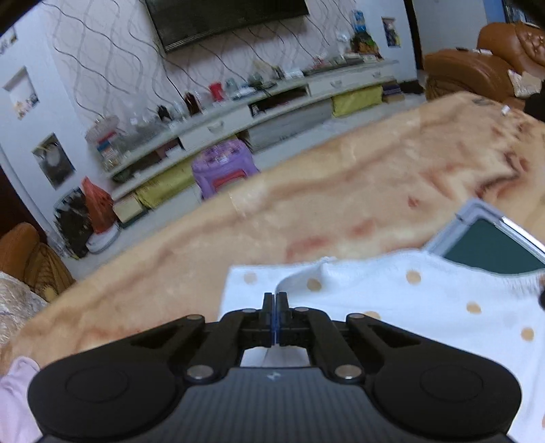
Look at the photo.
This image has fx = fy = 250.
Prompt: quick q: pixel x=97, y=187 under 0.7 metres from the cam? Answer yes or no.
Response: no

Prompt: If I'm looking through this camera, how far away is pixel x=467, y=315? Use m.
Response: 0.13 metres

Prompt: When you look at this photo, can you tell me which of the two, pixel x=141, y=226 or pixel x=405, y=182, is positioned farther away from the camera that took it?
Response: pixel x=141, y=226

Prompt: Would you say pixel x=127, y=45 is behind pixel x=218, y=39, depth-wise, from the camera's view? Answer yes or no.
Response: no

